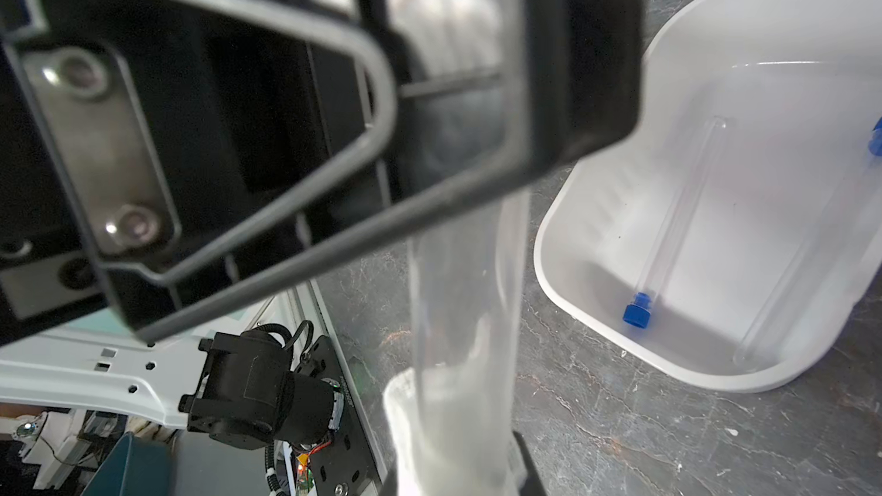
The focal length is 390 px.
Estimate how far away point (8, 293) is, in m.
0.07
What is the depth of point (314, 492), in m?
0.41
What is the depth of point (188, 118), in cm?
6.3
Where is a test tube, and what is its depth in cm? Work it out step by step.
Pixel: (706, 148)
Edge pixels: (635, 325), (718, 116)
Size in pixels = √((718 - 635)² + (325 - 116)²) = 225 px
Real size ≈ 16.8 cm
Depth = focal length × real size / size in pixels = 390 × 16.8 / 225 = 29.1 cm
